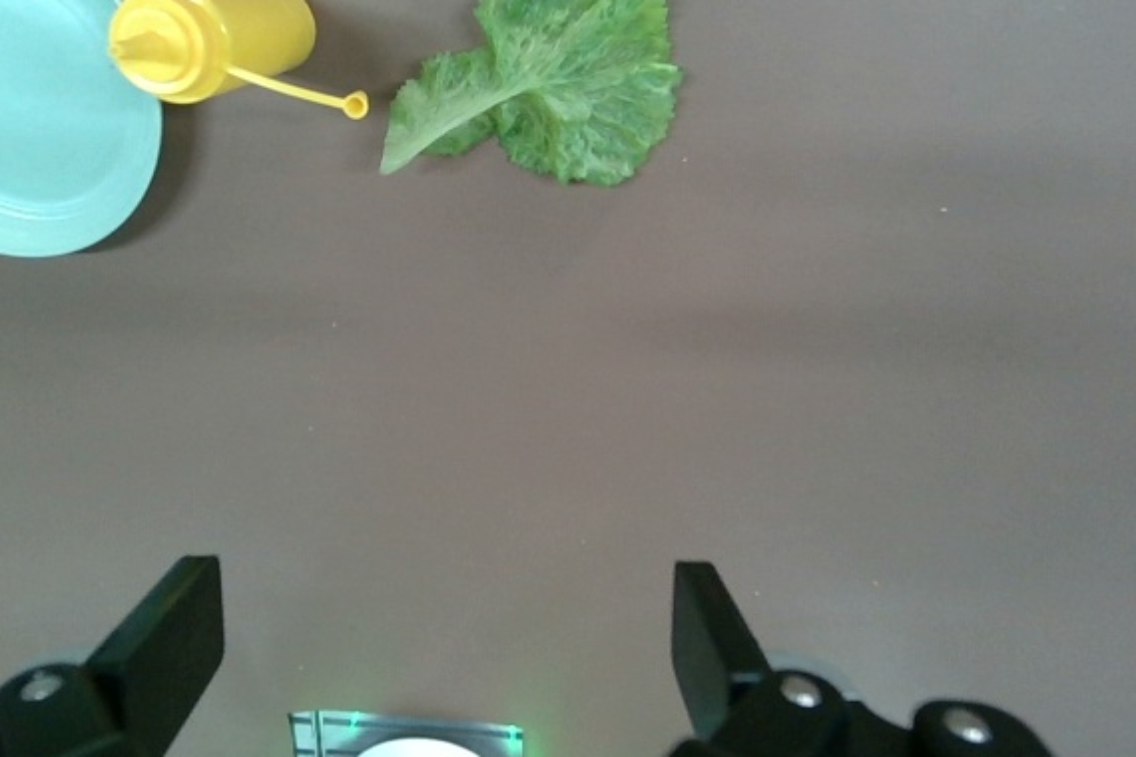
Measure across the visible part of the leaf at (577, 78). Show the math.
Real span ≈ 14.1 cm
Edges: (422, 70), (677, 84)
Span in the image = √((677 - 422)² + (84 - 70)²) = 255 px
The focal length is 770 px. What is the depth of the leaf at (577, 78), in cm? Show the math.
Depth = focal length · real span / span in the image = 770 · 14.1 / 255 = 42.6 cm
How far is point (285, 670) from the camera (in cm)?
63.1
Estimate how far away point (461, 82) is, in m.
0.422
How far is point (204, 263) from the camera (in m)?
0.495
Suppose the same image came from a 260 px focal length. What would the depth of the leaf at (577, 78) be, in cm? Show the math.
Depth = focal length · real span / span in the image = 260 · 14.1 / 255 = 14.4 cm
